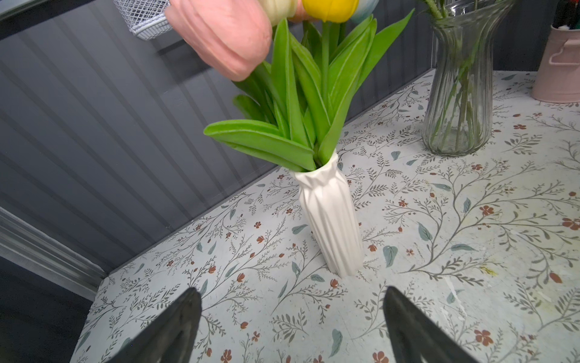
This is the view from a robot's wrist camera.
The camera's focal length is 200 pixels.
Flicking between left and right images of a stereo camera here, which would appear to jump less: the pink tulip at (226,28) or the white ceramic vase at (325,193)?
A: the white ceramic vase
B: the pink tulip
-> A
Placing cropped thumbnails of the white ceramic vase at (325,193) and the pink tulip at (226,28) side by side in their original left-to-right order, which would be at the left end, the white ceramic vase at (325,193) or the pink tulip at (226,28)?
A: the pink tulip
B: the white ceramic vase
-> A
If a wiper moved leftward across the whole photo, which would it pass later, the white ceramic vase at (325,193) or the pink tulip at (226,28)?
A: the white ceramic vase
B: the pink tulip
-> B
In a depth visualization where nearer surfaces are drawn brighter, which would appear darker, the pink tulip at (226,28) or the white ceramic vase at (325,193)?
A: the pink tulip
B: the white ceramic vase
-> B
